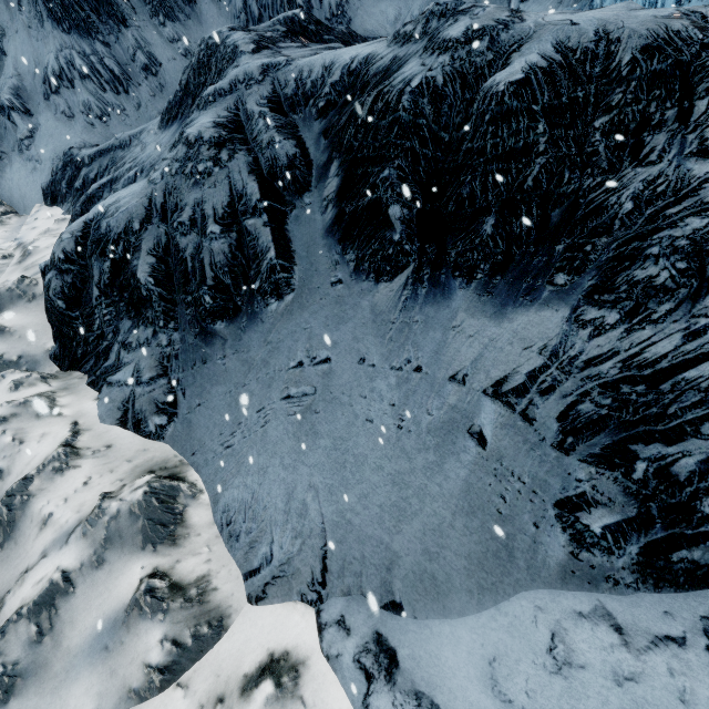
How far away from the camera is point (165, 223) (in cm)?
600

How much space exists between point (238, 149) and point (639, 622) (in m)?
7.90

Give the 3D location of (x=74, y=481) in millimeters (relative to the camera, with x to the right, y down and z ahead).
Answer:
(-3087, 1400, 3912)

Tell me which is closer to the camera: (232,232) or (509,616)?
(509,616)

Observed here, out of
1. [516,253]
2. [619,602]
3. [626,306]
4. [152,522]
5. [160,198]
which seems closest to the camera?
[619,602]

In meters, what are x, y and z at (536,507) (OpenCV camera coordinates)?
(1.54, 1.30, 2.99)

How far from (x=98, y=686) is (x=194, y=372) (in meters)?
3.14

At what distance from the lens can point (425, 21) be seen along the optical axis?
17.6 ft

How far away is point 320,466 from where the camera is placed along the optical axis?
3.72m

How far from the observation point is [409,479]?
3.40m

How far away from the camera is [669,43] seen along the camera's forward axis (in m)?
3.41

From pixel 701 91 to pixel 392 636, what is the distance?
5.55 metres

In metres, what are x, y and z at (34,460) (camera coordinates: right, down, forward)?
(-3.73, 1.23, 4.13)

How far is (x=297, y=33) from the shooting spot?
10406mm

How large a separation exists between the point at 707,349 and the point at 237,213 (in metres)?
5.80

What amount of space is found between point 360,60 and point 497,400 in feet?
21.2

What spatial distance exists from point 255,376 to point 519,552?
3.39 metres

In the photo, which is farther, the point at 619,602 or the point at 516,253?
the point at 516,253

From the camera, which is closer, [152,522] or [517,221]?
[152,522]

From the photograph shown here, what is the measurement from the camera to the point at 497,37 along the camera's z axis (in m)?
4.30

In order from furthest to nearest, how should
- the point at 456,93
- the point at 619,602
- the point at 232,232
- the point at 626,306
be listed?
the point at 232,232 → the point at 456,93 → the point at 626,306 → the point at 619,602

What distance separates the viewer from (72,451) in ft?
13.5

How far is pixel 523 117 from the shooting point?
150 inches
